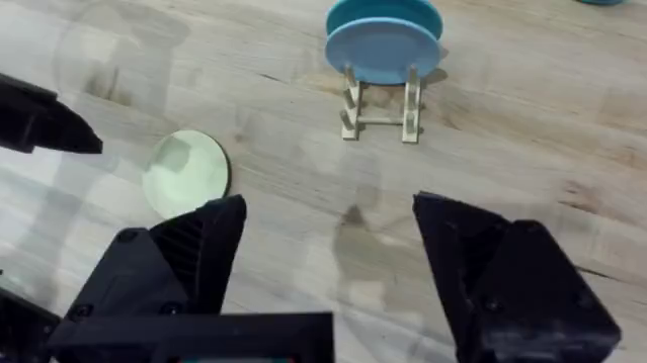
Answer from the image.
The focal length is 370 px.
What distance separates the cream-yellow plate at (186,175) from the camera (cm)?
approximately 46.7 centimetres
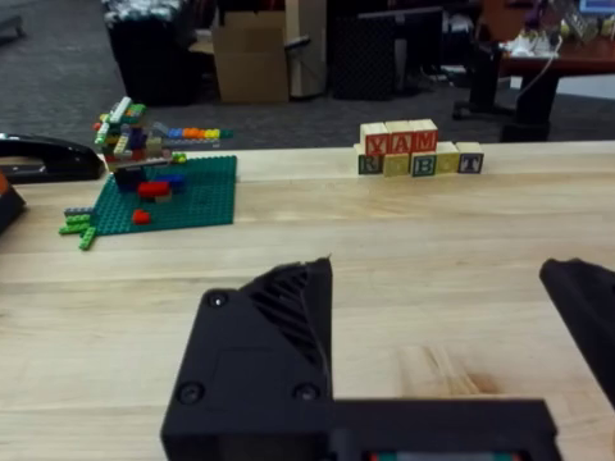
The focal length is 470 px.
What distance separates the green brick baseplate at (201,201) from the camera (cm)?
approximately 56.0 centimetres
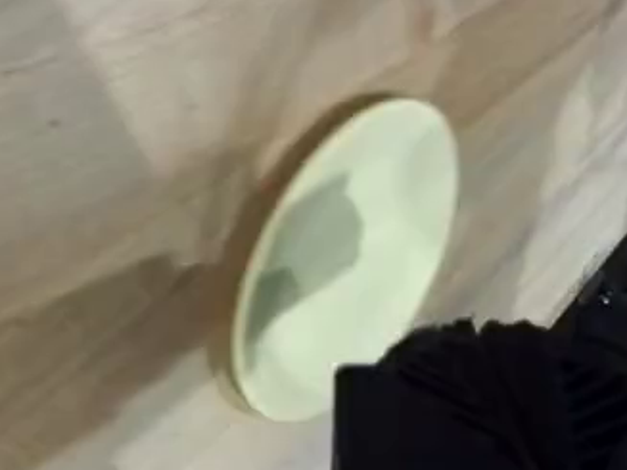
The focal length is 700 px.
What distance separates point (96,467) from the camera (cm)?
approximately 18.4 centimetres
